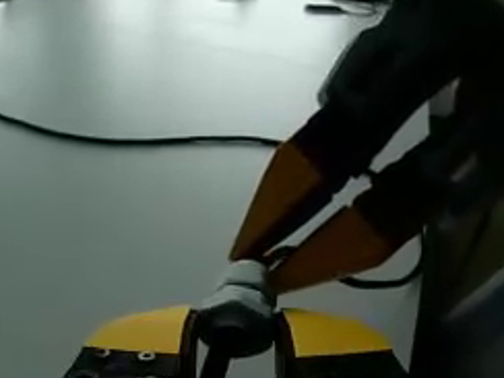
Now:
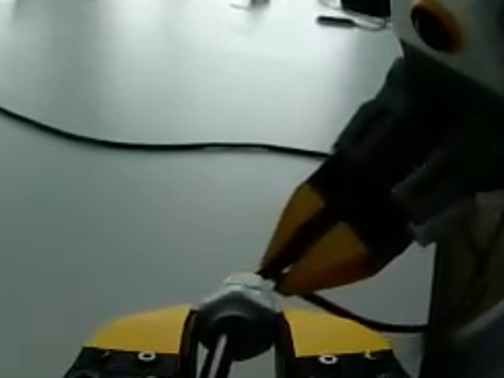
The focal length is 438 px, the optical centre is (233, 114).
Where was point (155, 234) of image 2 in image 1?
[147, 225]
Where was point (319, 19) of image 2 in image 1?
[307, 8]
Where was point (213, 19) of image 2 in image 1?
[202, 13]
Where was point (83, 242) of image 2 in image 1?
[77, 237]
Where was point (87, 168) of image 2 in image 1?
[79, 165]
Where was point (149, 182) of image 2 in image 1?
[140, 175]
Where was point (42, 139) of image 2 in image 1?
[34, 139]
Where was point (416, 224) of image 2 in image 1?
moved
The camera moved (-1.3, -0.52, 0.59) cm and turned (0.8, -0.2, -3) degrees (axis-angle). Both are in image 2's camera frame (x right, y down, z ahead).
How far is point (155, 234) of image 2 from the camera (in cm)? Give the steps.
Same point in image 1: (147, 225)
Lens distortion: small
Corrected for the turn = (147, 225) rotated by (-0.8, 0.2, 3) degrees = (142, 227)
Shift in x = 142 - 155 = -13 px
Pixels from centre = 142 - 233 = -91 px
Depth = (focal length · move right - pixels from centre · move ahead) / shift = (438 · (-1.3) - (-91) · 0.59) / (-13) = (-569.4 - (-53.69)) / (-13) = -515.71 / (-13) = 39.7 cm
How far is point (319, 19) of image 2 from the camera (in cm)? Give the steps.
Same point in image 1: (307, 8)
Lens distortion: small
Corrected for the turn = (307, 8) rotated by (-0.8, 0.2, 3) degrees = (314, 18)
Shift in x = 314 - 319 = -5 px, too small to triangulate
Depth ≈ 131.3 cm
